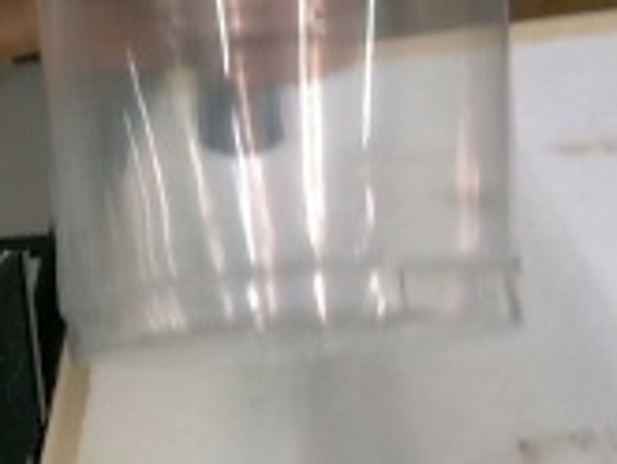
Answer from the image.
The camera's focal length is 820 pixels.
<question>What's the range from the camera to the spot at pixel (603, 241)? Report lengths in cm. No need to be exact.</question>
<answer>34</answer>
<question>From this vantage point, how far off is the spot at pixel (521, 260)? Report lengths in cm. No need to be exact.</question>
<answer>33</answer>
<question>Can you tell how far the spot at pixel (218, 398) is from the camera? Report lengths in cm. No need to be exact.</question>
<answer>28</answer>
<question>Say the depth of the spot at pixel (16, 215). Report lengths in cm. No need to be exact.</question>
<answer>168</answer>
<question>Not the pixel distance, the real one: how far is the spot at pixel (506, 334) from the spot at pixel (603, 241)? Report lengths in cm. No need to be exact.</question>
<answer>7</answer>
